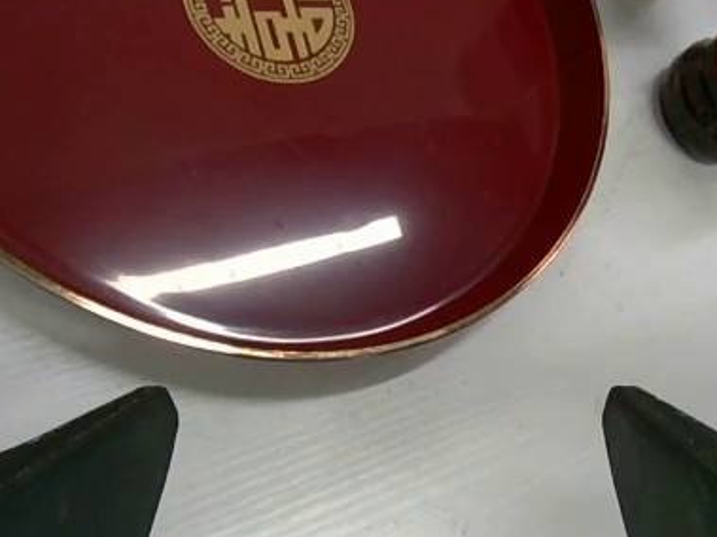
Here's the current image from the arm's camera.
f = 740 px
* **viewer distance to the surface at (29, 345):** 237 mm
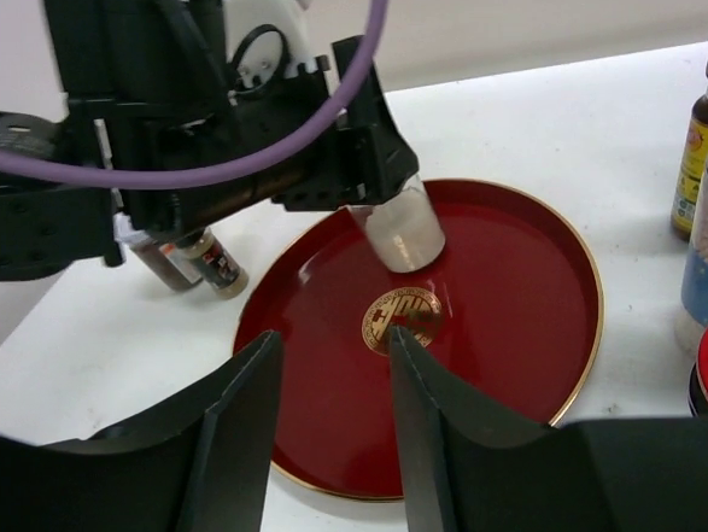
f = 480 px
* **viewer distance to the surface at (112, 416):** 457 mm
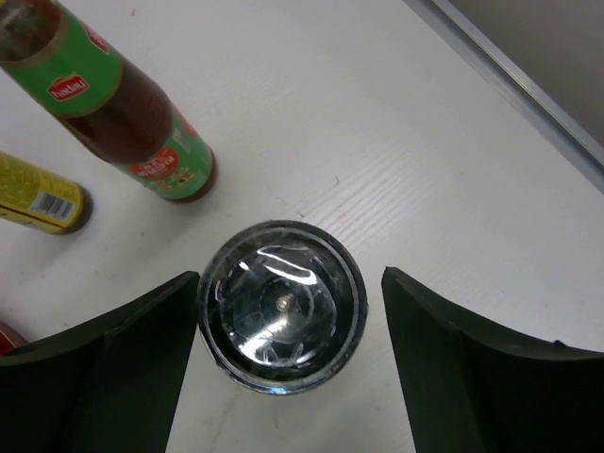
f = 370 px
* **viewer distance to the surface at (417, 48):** 300 mm
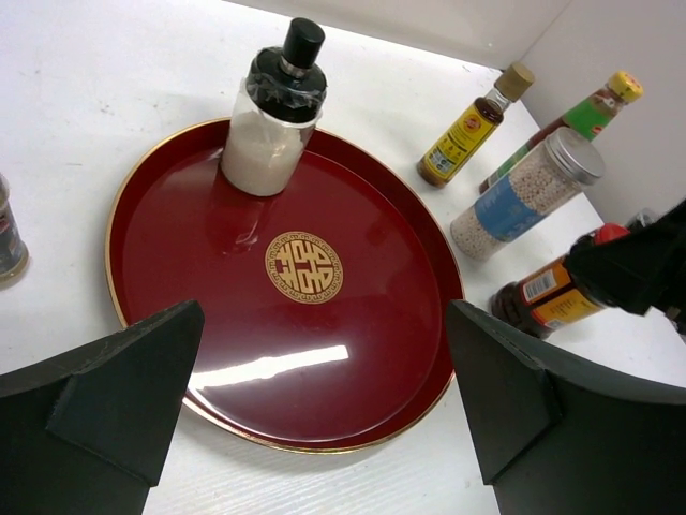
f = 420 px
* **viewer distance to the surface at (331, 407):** 304 mm
